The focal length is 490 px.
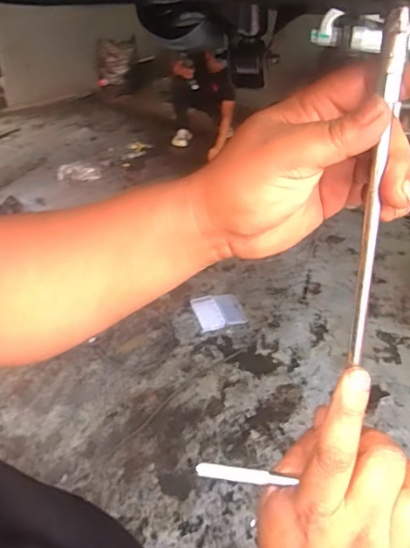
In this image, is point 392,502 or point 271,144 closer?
point 271,144

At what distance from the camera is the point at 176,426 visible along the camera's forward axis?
180.7 cm

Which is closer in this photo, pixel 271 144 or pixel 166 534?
pixel 271 144

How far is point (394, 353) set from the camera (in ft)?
6.839

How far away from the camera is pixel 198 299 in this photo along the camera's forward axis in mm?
2322

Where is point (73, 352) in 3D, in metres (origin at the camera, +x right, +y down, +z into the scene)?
(-0.525, 0.308, 2.074)

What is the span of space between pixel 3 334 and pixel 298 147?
0.239 meters

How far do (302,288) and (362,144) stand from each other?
2.222m

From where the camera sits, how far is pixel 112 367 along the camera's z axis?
2.015 m

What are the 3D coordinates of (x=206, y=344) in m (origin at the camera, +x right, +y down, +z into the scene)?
(0.010, 0.292, 2.112)

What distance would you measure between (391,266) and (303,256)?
473mm

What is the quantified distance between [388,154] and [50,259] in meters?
0.220

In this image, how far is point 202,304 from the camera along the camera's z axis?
2.292 metres

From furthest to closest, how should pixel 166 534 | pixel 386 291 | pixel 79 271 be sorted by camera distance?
1. pixel 386 291
2. pixel 166 534
3. pixel 79 271

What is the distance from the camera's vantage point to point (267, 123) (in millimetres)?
258

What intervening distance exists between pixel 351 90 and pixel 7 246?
240mm

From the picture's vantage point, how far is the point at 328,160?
0.250m

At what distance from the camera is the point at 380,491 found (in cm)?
28.3

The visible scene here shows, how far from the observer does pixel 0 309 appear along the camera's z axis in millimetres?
342

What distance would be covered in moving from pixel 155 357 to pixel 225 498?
0.648m

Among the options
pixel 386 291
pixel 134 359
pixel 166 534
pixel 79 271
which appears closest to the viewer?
pixel 79 271

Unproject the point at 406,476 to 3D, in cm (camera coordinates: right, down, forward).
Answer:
(11.9, 11.8, 29.1)

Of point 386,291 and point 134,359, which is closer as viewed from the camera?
point 134,359
